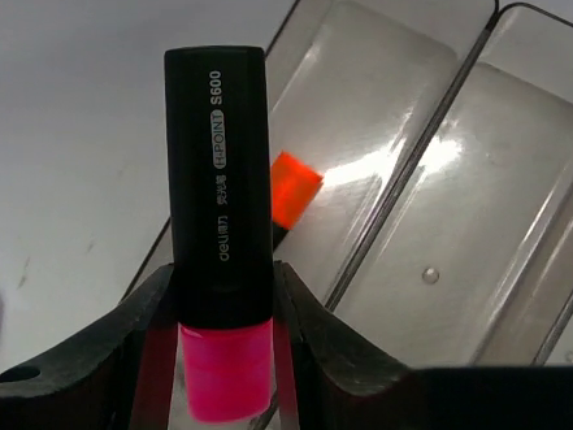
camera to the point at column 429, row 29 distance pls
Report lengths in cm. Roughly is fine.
28 centimetres
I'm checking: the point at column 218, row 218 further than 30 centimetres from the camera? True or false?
false
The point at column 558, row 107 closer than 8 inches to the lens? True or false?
false
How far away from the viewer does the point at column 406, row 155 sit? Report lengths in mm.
277 millimetres
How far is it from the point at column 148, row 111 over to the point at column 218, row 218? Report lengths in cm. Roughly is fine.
19 centimetres
